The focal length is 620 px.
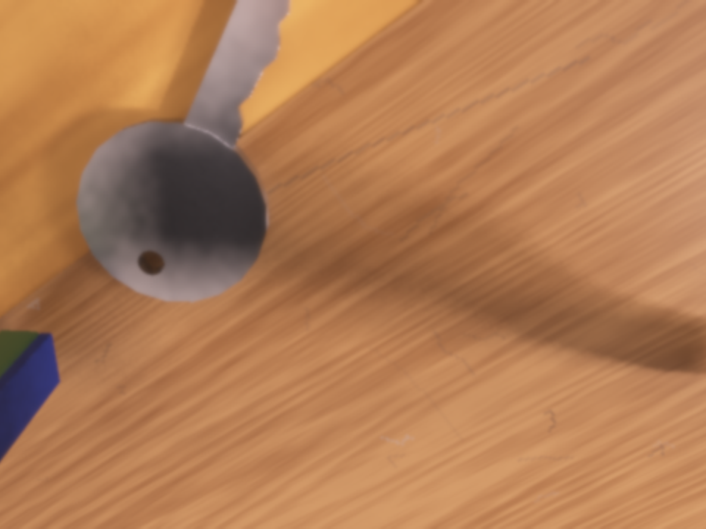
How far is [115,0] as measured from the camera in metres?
0.079

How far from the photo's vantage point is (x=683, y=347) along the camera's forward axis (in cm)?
10.2

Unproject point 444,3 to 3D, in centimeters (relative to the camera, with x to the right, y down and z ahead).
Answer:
(1.2, -3.4, 8.1)

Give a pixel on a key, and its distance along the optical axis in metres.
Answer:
(187, 178), 0.086 metres

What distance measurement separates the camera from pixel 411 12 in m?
0.081

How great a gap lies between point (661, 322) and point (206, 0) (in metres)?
0.083

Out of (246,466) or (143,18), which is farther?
(246,466)

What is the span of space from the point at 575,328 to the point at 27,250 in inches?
3.42

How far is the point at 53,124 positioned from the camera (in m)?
0.085

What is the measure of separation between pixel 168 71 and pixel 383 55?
0.029m

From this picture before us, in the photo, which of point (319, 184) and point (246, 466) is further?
point (246, 466)

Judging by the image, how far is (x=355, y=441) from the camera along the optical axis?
0.356 feet

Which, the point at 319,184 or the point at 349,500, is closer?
the point at 319,184

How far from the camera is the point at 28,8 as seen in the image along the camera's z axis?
79 mm

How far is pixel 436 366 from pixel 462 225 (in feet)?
0.081

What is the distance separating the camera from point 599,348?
10.2 centimetres

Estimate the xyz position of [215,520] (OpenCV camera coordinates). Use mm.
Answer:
(-26, 48, 115)

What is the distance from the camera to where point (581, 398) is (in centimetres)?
10.6
